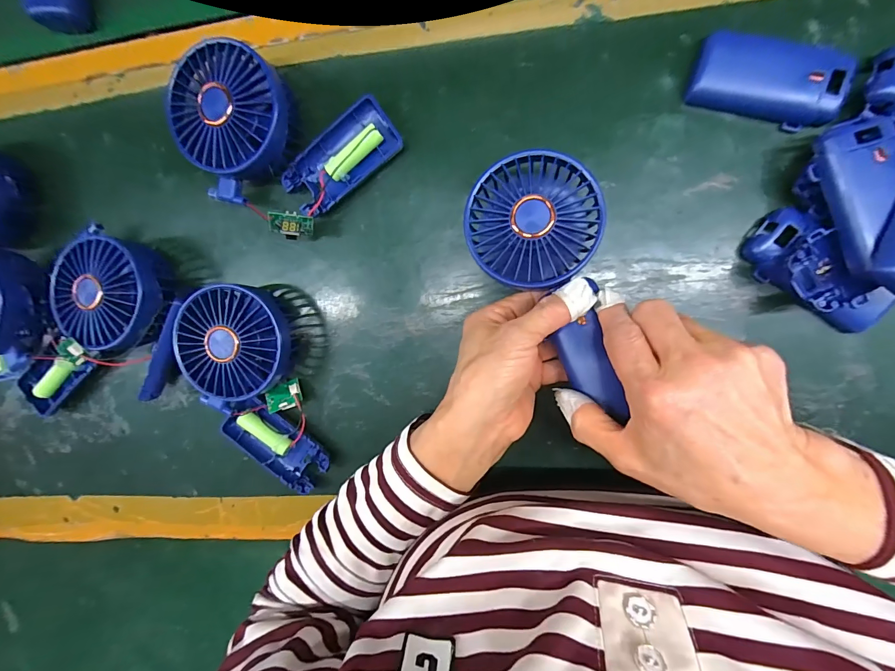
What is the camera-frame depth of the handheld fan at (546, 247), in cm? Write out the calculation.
Edges: (511, 155), (623, 423)
True span across the line of sight ≈ 18.7 cm
Span in the image = sqrt((623 - 511)^2 + (423 - 155)^2) = 290 px
Focal length ≈ 380 px
Depth = focal length * true span / span in the image = 380 * 18.7 / 290 = 24.5 cm
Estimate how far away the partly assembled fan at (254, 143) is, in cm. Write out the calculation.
Edges: (175, 64), (395, 157)
True span across the line of sight ≈ 17.6 cm
Span in the image = sqrt((395 - 175)^2 + (157 - 64)^2) = 239 px
Depth = focal length * true span / span in the image = 380 * 17.6 / 239 = 28.0 cm
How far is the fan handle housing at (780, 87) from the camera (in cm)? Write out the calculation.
Edges: (697, 60), (846, 98)
True span across the line of sight ≈ 10.0 cm
Span in the image = sqrt((846 - 697)^2 + (98 - 60)^2) = 154 px
Depth = focal length * true span / span in the image = 380 * 10.0 / 154 = 24.7 cm
